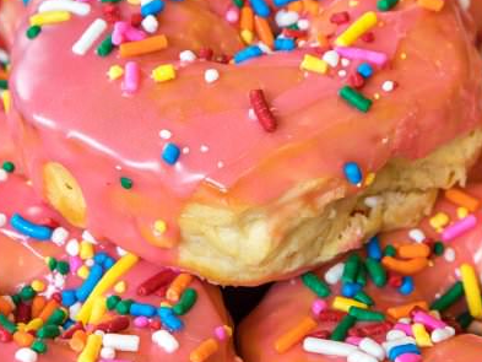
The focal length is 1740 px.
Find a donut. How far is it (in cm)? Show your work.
Location: (248, 86)
Edges: (12, 101), (480, 75)
Size in the image = √((480 - 12)² + (101 - 75)²) = 469 px
Physical size ≈ 8.0 cm
Depth = focal length · physical size / size in the image = 1740 · 8.0 / 469 = 29.7 cm
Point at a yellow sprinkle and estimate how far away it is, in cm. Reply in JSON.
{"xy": [472, 291], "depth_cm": 31.0}
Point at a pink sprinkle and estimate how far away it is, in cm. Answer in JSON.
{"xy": [362, 55], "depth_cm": 29.6}
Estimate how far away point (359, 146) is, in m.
0.289
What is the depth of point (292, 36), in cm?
31.1
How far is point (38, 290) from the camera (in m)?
0.307
